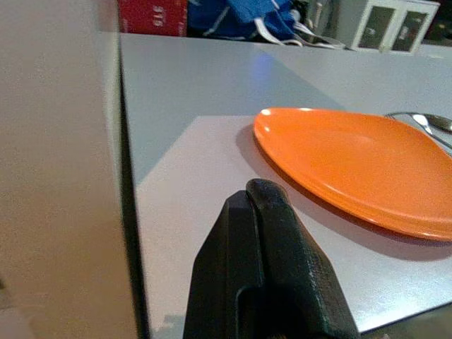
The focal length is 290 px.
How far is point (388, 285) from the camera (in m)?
0.188
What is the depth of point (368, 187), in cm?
27.3
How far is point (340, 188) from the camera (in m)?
0.264
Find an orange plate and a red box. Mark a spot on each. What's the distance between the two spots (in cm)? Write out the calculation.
Orange plate: at (328, 144), depth ≈ 33.5 cm
Red box: at (152, 10), depth ≈ 66.0 cm
Offset in the image plane ≈ 44.4 cm
Depth offset = 66.0 − 33.5 = 32.5 cm
Straight-line distance = √(offset in the image plane² + depth offset²) = √(44.4² + 32.5²) = 55.0 cm
